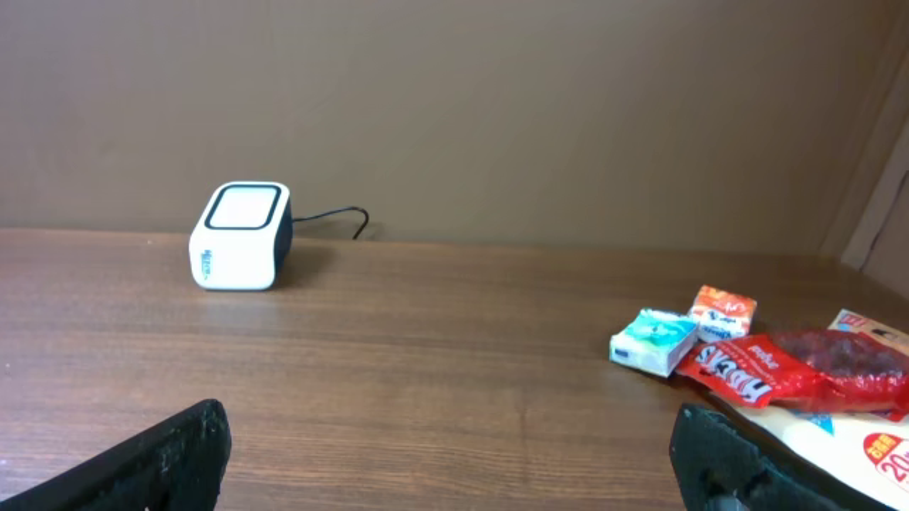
Measured along the approach axis, the fingertips are short of the red bag at pixel (774, 366) by 203 millimetres.
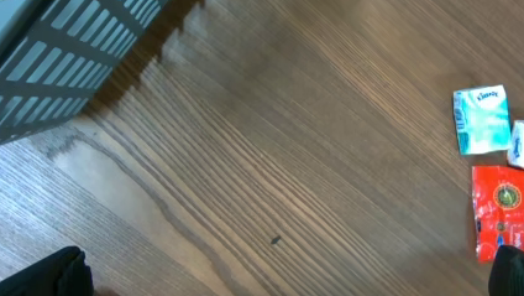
Measured along the approach axis, the fingertips are short of the dark slatted basket at pixel (82, 40) by 184 millimetres.
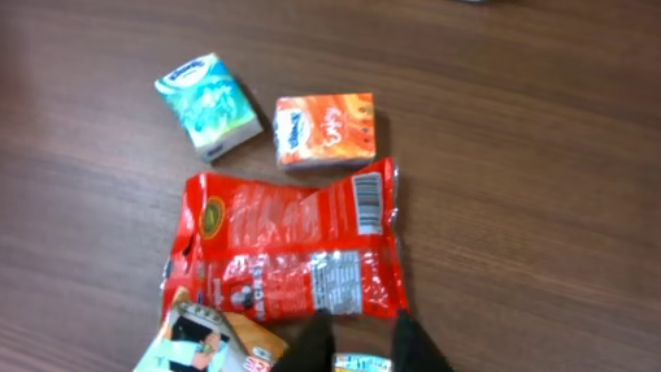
Measured along the approach axis, the fingertips are short of the teal pack at pixel (208, 104) by 237 millimetres.
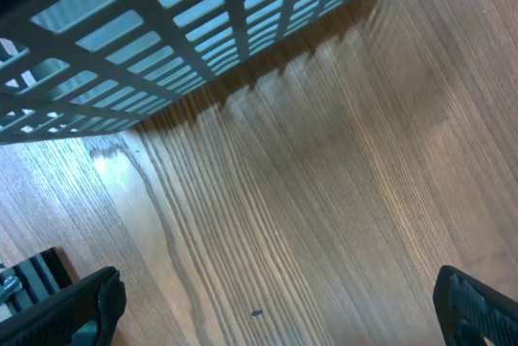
Measured along the approach axis, the fingertips are short of the light grey slatted basket at pixel (117, 48) by 80 millimetres.
